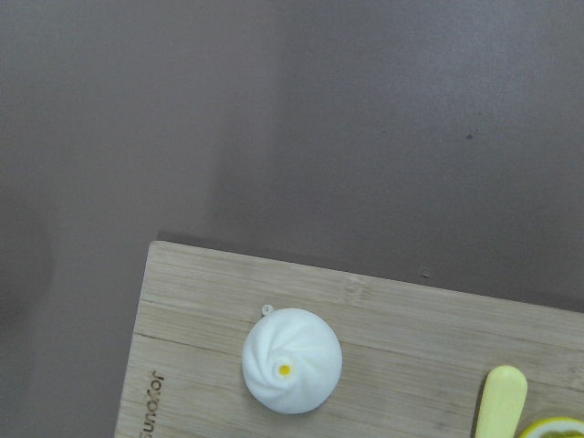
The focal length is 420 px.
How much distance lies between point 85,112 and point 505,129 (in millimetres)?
309

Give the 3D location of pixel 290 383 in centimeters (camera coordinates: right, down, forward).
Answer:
(-0.1, 9.2, 23.3)

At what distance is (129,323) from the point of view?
31.0 centimetres

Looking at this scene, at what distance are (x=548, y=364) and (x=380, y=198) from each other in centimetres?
13.9

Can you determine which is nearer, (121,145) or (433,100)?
(433,100)

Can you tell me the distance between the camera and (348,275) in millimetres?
270

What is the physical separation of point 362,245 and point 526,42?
17.3 centimetres

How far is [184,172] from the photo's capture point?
31.3 cm

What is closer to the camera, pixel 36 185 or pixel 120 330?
pixel 120 330

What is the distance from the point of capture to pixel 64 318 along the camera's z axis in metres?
0.320

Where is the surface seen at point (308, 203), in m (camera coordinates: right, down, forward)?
(0.011, -0.010, 0.294)

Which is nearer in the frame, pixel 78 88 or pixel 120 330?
pixel 120 330

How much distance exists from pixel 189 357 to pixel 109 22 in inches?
10.47

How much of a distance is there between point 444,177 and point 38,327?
31.9cm

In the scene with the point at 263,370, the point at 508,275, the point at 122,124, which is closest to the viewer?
the point at 263,370

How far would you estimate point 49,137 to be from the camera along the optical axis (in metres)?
0.336

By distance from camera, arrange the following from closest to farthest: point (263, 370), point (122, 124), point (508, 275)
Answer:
point (263, 370) → point (508, 275) → point (122, 124)

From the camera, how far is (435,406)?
251 millimetres

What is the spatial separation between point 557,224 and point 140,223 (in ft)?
0.932

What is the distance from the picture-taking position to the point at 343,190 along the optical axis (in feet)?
0.954

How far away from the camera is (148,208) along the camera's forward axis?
316mm

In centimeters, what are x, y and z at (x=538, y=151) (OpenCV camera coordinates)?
(15.8, -4.2, 27.0)

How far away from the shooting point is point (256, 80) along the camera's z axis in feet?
1.013
